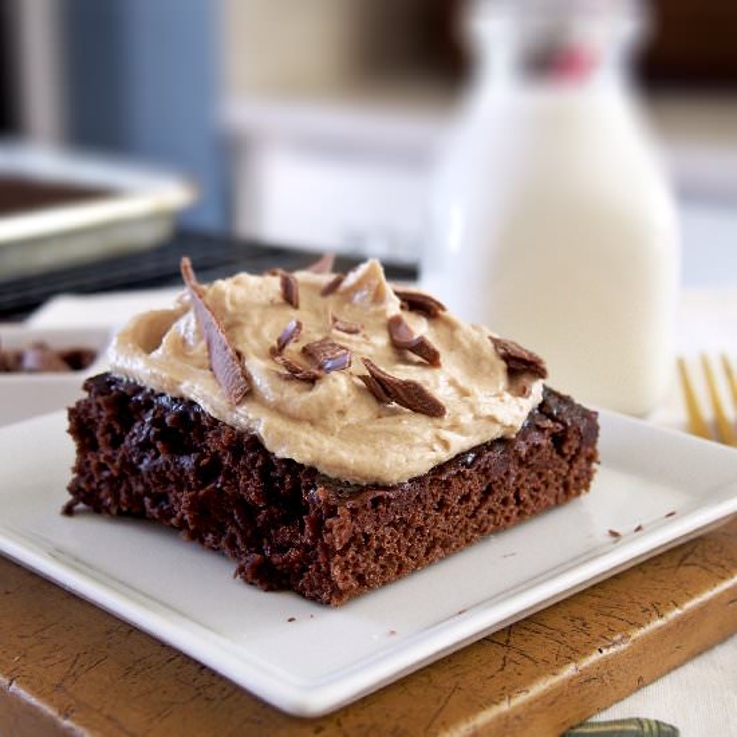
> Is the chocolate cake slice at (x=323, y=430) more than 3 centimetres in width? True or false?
True.
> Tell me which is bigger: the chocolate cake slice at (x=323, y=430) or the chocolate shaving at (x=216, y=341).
The chocolate cake slice, I'd say.
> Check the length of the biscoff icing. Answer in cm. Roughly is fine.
around 7 centimetres
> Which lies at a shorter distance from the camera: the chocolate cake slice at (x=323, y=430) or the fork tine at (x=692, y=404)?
The chocolate cake slice is closer to the camera.
